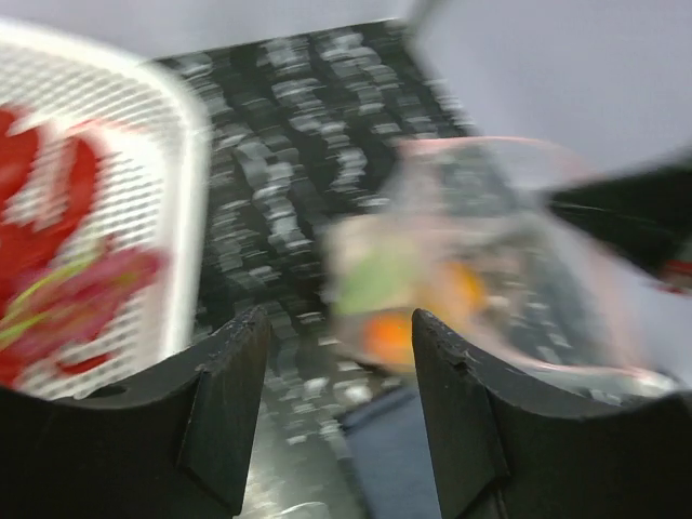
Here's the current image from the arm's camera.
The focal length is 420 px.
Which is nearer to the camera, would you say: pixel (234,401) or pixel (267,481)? pixel (234,401)
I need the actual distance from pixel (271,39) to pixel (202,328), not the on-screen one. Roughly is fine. 43 centimeters
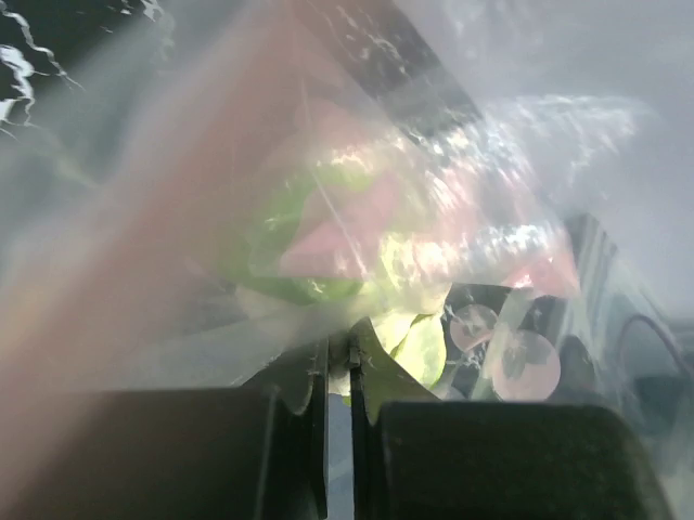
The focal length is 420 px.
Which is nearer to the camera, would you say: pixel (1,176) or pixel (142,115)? pixel (1,176)
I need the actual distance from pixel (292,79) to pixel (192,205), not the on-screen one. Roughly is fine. 16 centimeters
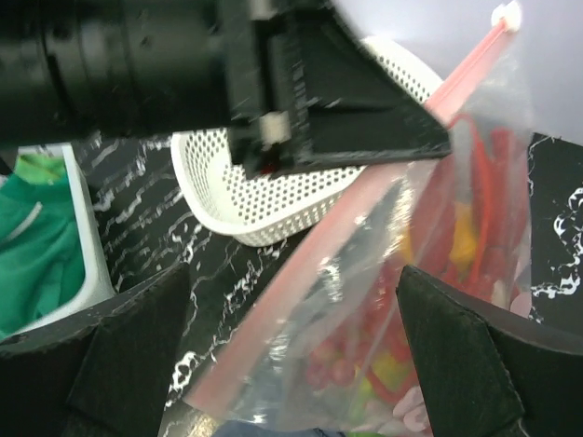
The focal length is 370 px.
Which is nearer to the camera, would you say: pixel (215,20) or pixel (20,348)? pixel (20,348)
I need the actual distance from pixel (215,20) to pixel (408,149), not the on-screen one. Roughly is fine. 9 centimeters
